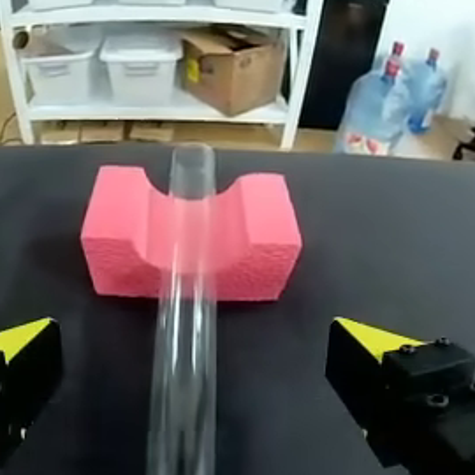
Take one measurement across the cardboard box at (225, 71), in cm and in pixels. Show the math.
Physical span ≈ 39.3 cm
Endpoints: (185, 71), (282, 71)
Apparent span = 282 − 185 = 97 px
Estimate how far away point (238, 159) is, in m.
0.24
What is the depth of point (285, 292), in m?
0.16
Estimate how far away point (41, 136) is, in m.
1.48
